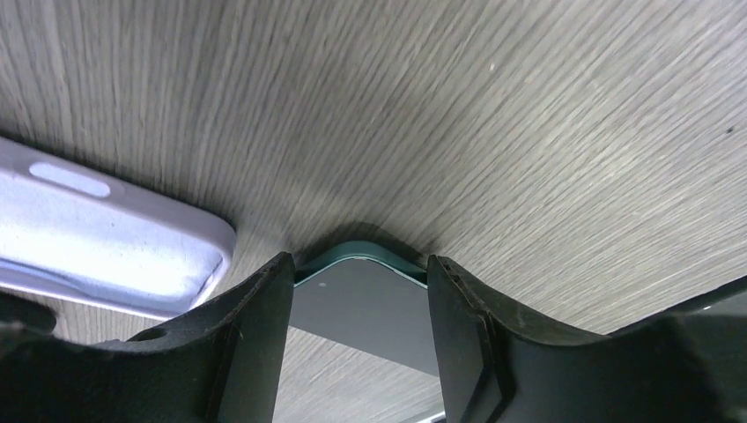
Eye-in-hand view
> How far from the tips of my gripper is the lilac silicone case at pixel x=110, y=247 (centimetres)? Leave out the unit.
9.7
